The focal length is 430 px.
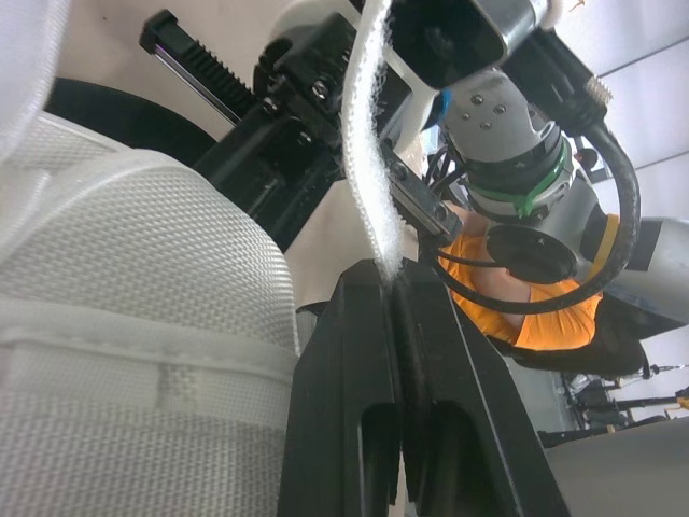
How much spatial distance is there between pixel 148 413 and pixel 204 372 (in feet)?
0.039

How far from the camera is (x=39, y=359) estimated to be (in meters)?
0.063

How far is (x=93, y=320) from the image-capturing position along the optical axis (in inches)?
2.70

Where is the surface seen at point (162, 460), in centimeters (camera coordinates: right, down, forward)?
(-2.8, 3.1, 6.2)

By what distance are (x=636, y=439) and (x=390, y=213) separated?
0.898 ft

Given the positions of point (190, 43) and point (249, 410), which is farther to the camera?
point (190, 43)

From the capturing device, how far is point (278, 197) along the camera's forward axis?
0.115m

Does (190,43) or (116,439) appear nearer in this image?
(116,439)

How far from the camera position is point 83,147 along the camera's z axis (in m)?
0.082

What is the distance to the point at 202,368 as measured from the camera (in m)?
0.073

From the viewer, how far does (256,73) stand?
0.129 metres

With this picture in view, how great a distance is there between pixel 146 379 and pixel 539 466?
0.059 m

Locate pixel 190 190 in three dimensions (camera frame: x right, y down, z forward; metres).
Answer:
(-0.033, -0.013, 0.089)

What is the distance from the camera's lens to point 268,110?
119 mm

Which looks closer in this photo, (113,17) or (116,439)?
(116,439)

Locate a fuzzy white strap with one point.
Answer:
(371, 162)

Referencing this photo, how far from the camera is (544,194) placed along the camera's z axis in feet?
0.825
